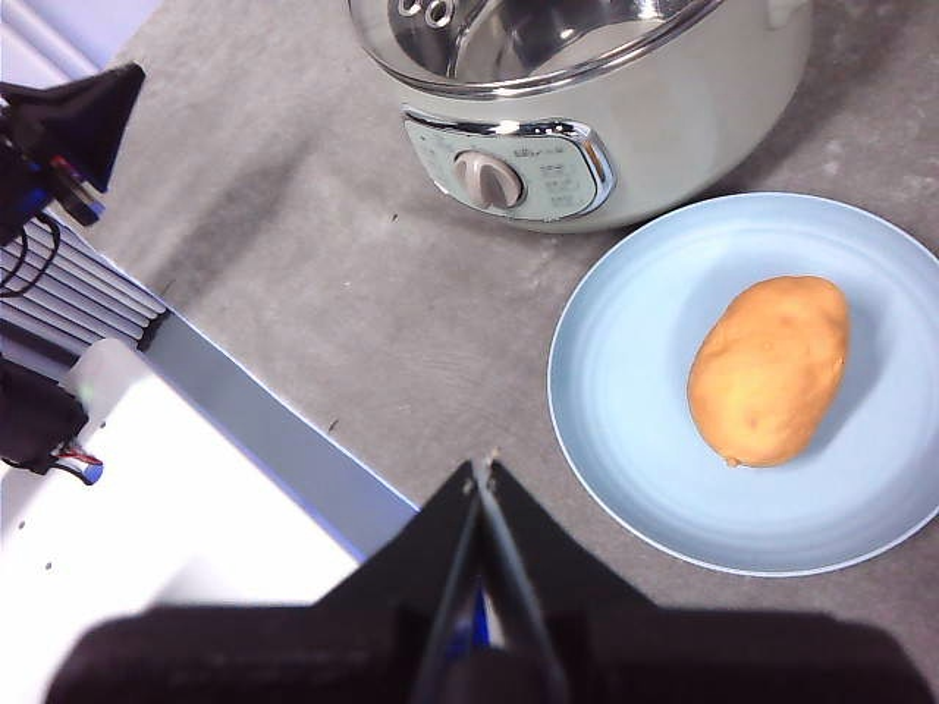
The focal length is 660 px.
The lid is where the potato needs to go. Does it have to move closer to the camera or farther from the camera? farther
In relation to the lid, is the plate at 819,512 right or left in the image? right
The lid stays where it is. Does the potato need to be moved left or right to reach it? left
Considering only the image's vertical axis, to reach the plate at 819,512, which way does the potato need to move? down
